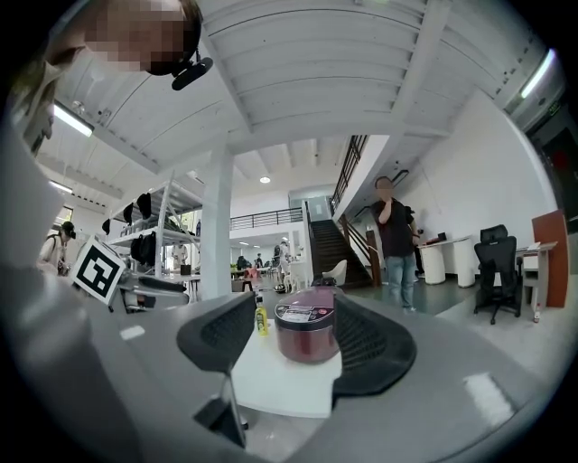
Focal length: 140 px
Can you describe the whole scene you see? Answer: I'm looking through a wide-angle lens at a large, bright room with a white beamed ceiling, a staircase and an upper level with railings. My black gripper fingers are on either side of a dark reddish, rounded container, with more objects and furniture beyond it. Several people are around the room, including one in a dark top standing to the right.
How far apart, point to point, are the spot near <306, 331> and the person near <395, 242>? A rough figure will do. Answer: Approximately 4 feet
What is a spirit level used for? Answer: A spirit level is used to check whether a surface is perfectly horizontal or vertical.
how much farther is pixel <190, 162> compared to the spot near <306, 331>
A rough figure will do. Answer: Approximately 4 feet
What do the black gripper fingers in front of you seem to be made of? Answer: Black plastic or rubber
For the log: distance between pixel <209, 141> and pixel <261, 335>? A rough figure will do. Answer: Approximately 8 feet
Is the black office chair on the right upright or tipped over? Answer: The black office chair is standing upright.
